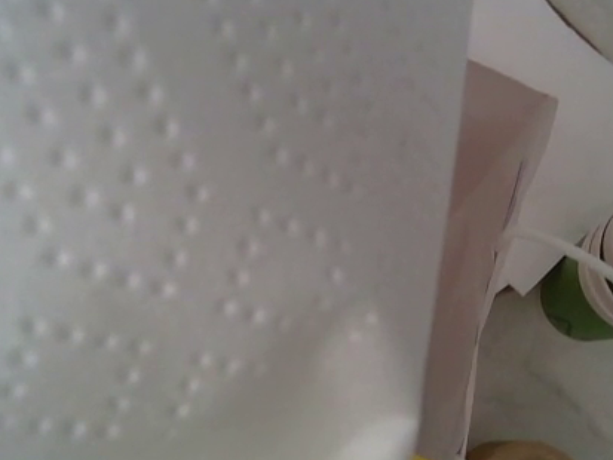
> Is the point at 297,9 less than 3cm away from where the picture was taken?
no
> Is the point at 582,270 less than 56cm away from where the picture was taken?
yes
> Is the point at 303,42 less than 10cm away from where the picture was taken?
yes
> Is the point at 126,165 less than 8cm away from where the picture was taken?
yes
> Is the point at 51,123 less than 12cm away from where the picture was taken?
yes
